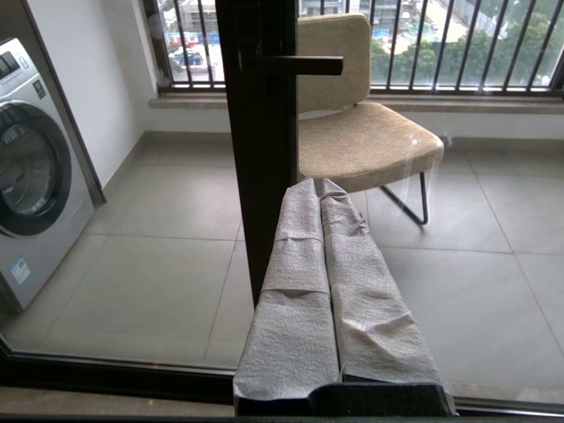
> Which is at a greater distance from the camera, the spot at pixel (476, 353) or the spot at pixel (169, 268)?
The spot at pixel (169, 268).
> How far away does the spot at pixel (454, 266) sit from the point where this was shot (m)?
1.52 m.
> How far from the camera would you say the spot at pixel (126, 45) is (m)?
1.99 m.
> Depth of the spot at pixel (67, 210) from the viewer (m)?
1.60 m.
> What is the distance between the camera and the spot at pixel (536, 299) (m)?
1.39 m.
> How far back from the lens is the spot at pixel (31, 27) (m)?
1.43 m.
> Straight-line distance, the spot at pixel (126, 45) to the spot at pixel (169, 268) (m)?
1.20 m.
